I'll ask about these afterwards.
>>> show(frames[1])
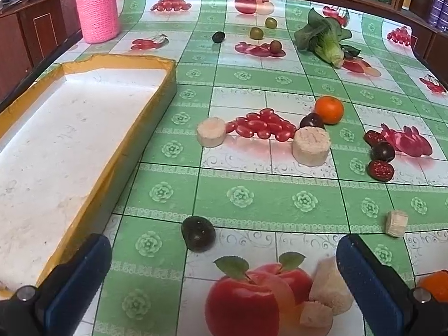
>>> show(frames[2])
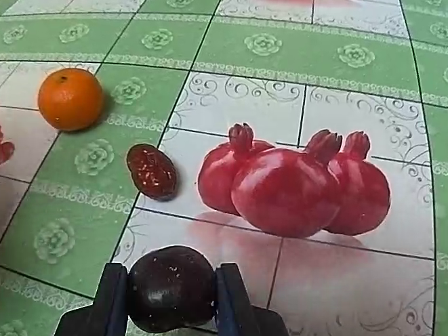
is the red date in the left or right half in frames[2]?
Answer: Left
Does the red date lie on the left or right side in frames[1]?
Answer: Right
